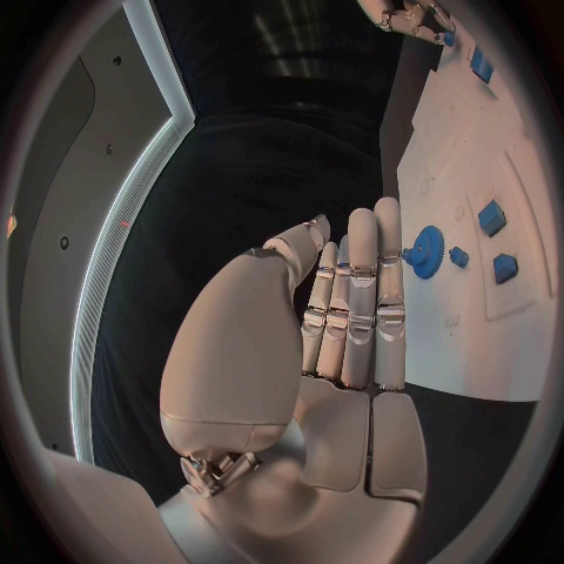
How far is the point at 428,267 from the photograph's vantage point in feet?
0.535

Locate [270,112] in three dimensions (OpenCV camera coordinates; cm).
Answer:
(-10.0, -100.9, 93.1)

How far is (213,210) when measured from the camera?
80.5 cm

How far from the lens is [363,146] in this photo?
80.7cm

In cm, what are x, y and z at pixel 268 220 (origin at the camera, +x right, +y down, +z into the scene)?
(-7.8, -24.5, 76.2)

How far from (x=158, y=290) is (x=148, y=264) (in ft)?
0.586

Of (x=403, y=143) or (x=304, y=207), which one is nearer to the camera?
(x=403, y=143)

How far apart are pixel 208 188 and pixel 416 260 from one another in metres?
1.018

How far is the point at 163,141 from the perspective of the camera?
0.892 m

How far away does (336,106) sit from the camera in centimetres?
81.0

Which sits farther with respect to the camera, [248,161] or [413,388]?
[248,161]

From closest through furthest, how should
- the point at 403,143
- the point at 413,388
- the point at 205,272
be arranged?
the point at 413,388, the point at 403,143, the point at 205,272

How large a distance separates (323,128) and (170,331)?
131.8cm

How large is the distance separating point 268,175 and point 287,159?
0.145m

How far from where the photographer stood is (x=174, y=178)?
2.985 feet

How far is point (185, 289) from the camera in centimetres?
72.5

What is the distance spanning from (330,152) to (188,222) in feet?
2.946

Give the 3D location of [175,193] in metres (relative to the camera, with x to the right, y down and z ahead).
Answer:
(-0.728, -0.482, 0.872)

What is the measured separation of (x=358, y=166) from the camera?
789mm

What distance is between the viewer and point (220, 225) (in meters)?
0.781

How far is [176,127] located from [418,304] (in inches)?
67.47

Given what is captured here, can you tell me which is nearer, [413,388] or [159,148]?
[413,388]

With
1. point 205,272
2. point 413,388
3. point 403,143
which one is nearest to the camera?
point 413,388
